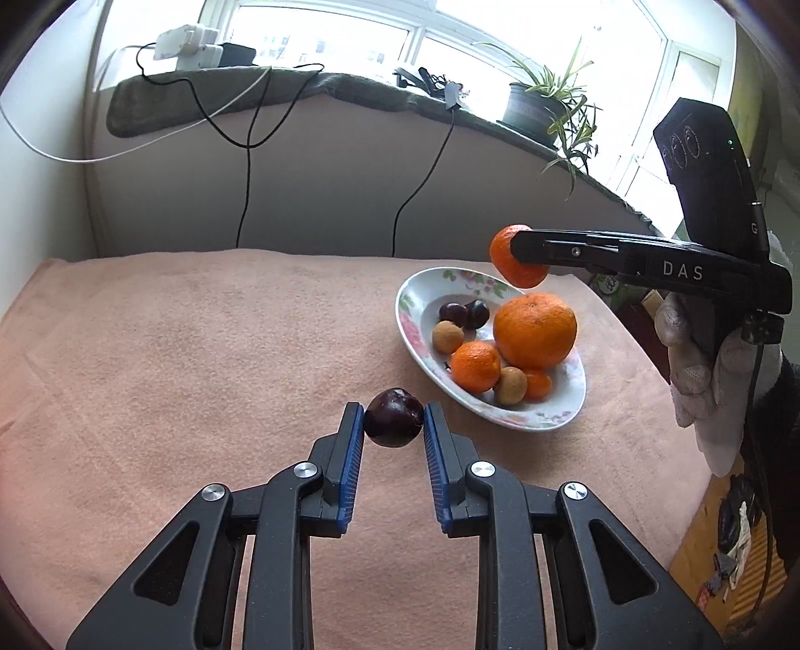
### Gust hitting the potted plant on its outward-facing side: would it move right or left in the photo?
Left

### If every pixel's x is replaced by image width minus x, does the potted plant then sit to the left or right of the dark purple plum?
Left

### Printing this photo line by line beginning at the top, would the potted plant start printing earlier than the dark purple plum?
Yes

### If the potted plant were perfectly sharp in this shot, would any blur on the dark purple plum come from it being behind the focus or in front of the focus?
In front of the focus

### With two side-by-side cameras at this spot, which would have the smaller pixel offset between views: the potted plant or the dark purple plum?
The potted plant

